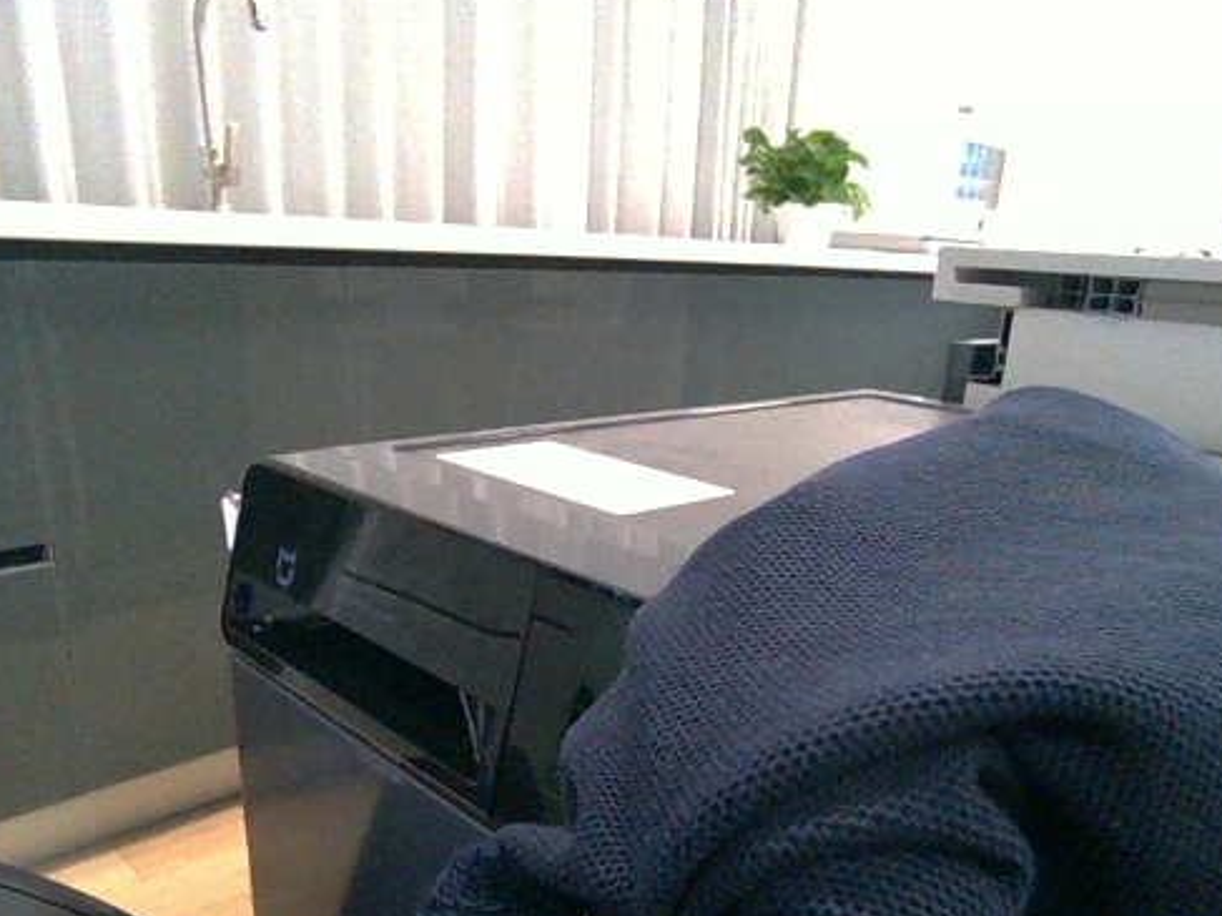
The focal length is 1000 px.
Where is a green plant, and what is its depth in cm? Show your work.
Location: (799, 171)
Endpoints: (743, 166), (846, 174)
Apparent span = sqrt((846 - 743)^2 + (174 - 166)^2) = 103 px
True span ≈ 24.0 cm
Depth = focal length * true span / apparent span = 1000 * 24.0 / 103 = 233.0 cm
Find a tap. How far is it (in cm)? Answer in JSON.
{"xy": [224, 171], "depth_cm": 170.6}
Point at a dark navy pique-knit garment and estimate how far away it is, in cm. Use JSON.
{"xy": [1022, 703], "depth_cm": 6.8}
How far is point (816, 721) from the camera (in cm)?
7.0
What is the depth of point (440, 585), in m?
0.37
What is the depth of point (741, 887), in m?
0.07
